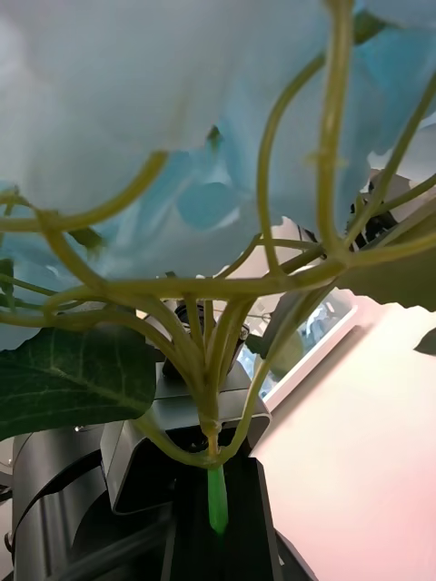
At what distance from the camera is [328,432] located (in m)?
0.482

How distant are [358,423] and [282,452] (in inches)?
4.58

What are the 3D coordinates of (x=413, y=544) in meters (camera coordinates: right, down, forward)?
(0.175, 0.221, 0.309)

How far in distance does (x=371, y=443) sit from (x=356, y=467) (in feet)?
0.112

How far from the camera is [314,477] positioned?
1.429 feet

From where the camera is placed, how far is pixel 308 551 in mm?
365

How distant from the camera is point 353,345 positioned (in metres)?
0.606

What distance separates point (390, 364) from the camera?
0.511m

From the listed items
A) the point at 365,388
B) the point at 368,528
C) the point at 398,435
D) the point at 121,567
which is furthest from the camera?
the point at 365,388

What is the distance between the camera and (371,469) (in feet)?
1.293

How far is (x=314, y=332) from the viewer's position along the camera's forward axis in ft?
2.289

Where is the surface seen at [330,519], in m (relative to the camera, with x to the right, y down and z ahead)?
(0.125, 0.244, 0.378)

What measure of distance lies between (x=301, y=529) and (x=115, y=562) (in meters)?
0.358

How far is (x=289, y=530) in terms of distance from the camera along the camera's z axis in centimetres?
39.9

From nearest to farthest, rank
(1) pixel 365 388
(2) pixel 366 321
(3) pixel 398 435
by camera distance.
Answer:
(3) pixel 398 435 < (1) pixel 365 388 < (2) pixel 366 321

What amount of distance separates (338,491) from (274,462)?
0.117m

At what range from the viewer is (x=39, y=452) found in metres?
0.155

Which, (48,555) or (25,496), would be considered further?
(25,496)

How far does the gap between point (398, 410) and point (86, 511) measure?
0.417 m

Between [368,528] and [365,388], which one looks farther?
[365,388]

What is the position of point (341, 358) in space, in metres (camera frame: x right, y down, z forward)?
(0.215, 0.112, 0.601)

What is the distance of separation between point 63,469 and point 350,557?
325 millimetres

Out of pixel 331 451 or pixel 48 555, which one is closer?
pixel 48 555
